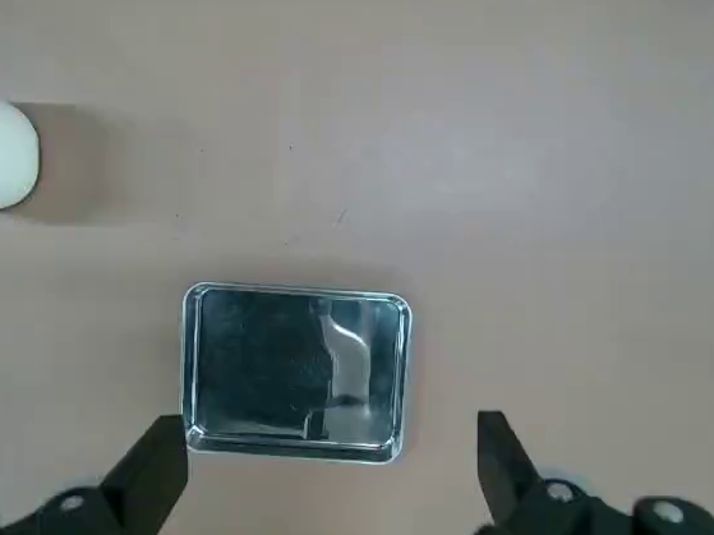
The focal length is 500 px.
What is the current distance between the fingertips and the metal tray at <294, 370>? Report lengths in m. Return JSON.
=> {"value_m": 0.443}
